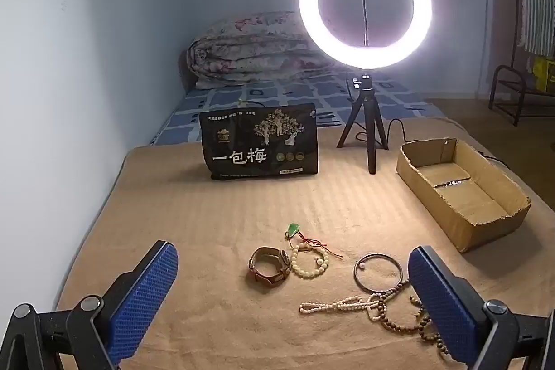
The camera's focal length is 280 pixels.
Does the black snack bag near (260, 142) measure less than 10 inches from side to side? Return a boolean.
true
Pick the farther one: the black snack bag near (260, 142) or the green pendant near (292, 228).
the black snack bag
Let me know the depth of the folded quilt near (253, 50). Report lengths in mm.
around 1187 millimetres
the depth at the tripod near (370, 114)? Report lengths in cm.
around 56.2 centimetres
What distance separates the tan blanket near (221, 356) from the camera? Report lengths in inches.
around 10.4 inches
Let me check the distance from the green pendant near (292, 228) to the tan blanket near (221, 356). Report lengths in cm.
around 23.5 centimetres
